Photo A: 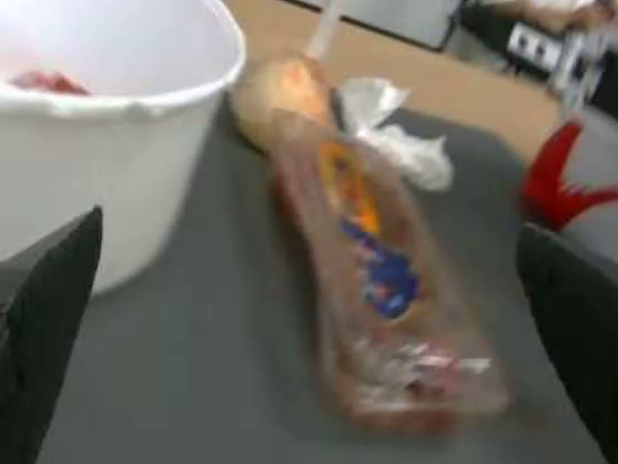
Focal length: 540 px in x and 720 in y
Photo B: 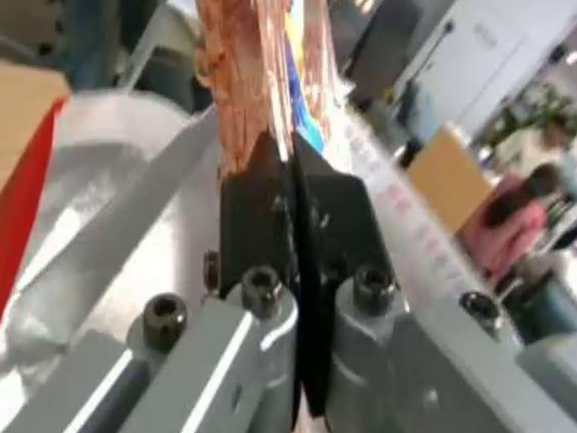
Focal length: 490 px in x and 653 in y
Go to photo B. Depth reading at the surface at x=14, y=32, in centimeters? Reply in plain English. The camera's distance to the surface at x=14, y=32 comes out to 211 cm.
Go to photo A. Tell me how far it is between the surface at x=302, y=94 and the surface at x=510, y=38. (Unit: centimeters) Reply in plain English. Measured in 3D, the distance from the surface at x=302, y=94 to the surface at x=510, y=38 is 16 cm.
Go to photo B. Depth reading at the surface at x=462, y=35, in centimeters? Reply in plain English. The distance from the camera to the surface at x=462, y=35 is 532 cm.
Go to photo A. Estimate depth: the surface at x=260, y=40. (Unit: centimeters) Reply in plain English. Judging by eye, the surface at x=260, y=40 is 62 cm from the camera.
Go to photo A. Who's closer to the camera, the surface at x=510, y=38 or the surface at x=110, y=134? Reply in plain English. Measured from the camera, the closer of the surface at x=510, y=38 and the surface at x=110, y=134 is the surface at x=110, y=134.
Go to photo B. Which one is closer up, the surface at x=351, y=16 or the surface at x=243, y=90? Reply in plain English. Of the surface at x=351, y=16 and the surface at x=243, y=90, the camera is closer to the surface at x=243, y=90.
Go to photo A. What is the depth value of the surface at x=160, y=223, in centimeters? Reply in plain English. Measured from the camera, the surface at x=160, y=223 is 27 cm away.
